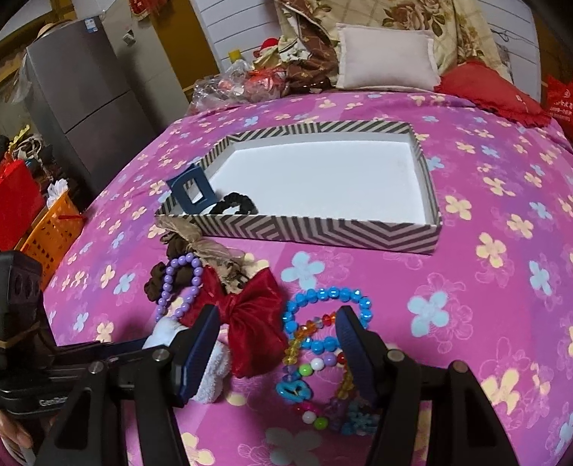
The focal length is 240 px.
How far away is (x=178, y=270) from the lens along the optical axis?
21.6 centimetres

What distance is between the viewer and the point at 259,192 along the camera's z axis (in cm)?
30.8

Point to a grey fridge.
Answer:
(83,98)

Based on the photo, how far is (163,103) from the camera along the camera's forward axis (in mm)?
1380

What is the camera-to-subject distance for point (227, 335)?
0.178 metres

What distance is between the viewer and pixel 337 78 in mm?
757

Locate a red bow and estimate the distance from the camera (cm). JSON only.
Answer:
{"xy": [247, 319], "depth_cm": 16.3}

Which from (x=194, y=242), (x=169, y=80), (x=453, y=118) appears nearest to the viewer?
(x=194, y=242)

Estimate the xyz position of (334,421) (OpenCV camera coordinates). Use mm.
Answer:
(32, 117, 109)

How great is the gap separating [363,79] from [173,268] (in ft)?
2.866

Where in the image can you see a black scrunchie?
(234,205)

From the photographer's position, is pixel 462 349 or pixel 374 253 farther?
pixel 374 253

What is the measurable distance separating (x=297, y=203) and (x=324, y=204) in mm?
33

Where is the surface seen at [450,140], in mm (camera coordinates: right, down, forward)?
(283, -164, 306)

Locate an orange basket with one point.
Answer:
(53, 236)

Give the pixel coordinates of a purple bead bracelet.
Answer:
(179, 285)

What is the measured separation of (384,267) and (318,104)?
51.9 centimetres

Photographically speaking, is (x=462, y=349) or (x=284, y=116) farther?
(x=284, y=116)

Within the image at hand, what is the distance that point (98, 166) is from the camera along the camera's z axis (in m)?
0.952

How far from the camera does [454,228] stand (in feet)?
0.633

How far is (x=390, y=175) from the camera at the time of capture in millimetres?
270

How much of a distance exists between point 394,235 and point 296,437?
0.559 ft

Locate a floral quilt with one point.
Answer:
(400, 10)
